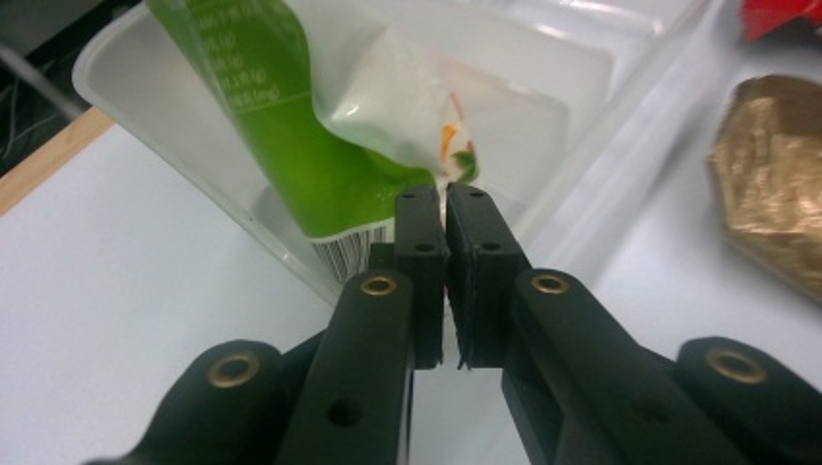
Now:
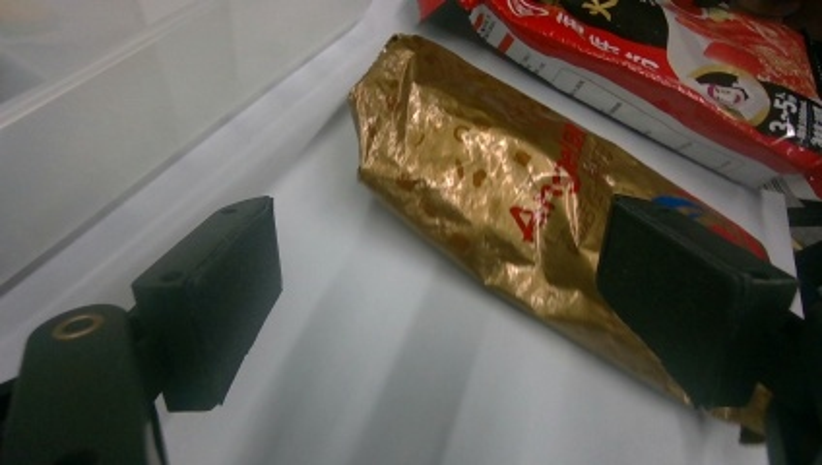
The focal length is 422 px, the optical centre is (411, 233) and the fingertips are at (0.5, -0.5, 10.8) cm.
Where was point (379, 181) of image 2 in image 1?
[748, 238]
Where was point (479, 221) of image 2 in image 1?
out of view
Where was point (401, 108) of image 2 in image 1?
[768, 162]
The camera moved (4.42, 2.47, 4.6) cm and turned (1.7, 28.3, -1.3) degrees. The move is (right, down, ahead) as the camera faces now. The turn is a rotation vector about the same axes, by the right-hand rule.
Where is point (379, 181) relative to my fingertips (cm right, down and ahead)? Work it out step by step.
In image 1: (748, 238)
Lens distortion: small
Corrected for the turn = (748, 238) rotated by (-1.7, -28.3, 1.3) degrees = (488, 252)
Disparity in x = 488 - 379 = 109 px
Pixels from centre = 488 - 411 = 77 px
Depth = (focal length · move right - pixels from centre · move ahead) / disparity = (422 · 4.42 - 77 · 4.6) / 109 = (1865.24 - 354.2) / 109 = 1511.04 / 109 = 13.9 cm
Right of the camera = (x - centre x) · depth / focal length = (379 - 411) · 13.9 / 422 = -1.1 cm
Down from the camera = (y - centre y) · depth / focal length = (181 - 233) · 13.9 / 422 = -1.7 cm
Offset = (right, down, depth) - fingertips = (-1.1, -1.7, 13.9) - (0.5, -0.5, 10.8) = (-1.6, -1.2, 3.1) cm
Between the fingers? no
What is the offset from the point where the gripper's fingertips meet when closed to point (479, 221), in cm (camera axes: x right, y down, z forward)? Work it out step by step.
In image 1: out of view, so can't triangulate
Depth ≈ 13.7 cm
Right of the camera = (x - centre x) · depth / focal length = (479 - 411) · 13.7 / 422 = 2.2 cm
Down from the camera = (y - centre y) · depth / focal length = (221 - 233) · 13.7 / 422 = -0.4 cm
Offset = (right, down, depth) - fingertips = (2.2, -0.4, 13.7) - (0.5, -0.5, 10.8) = (1.7, 0.1, 2.9) cm
Between the fingers? no
